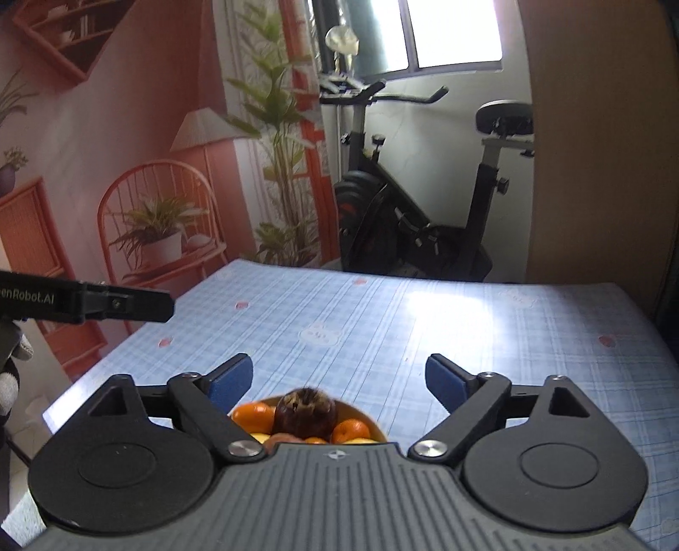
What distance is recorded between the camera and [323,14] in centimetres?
134.3

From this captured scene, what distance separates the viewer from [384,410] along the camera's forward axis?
1.094 feet

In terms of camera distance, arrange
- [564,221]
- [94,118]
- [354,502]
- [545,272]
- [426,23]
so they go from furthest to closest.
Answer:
[426,23] → [94,118] → [545,272] → [564,221] → [354,502]

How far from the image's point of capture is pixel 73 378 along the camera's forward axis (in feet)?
2.53

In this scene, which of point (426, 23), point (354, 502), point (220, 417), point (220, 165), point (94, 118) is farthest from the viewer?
point (426, 23)

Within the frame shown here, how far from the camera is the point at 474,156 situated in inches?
48.06

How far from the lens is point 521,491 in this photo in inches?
1.55

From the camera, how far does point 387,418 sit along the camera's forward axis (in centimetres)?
32.1

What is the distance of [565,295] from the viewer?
46.4 centimetres

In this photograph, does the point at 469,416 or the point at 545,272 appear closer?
the point at 469,416

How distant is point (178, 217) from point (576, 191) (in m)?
1.12

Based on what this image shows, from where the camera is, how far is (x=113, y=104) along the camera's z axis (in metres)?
0.69

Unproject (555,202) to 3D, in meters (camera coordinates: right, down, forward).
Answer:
(0.447, -0.158, 0.521)

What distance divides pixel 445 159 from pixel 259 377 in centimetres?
129.4

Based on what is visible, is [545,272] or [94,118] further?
[94,118]

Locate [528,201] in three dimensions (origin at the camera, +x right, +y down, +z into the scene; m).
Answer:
(0.751, -0.308, 1.055)

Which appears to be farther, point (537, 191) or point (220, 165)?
point (220, 165)

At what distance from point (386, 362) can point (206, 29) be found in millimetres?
1178

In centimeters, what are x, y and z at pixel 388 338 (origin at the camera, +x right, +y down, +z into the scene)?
(7.7, 8.5, 45.6)

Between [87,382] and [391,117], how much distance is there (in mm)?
1562

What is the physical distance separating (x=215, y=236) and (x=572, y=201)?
1079 millimetres

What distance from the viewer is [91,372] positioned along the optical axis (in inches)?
17.39

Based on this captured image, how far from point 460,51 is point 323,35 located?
2.573ft
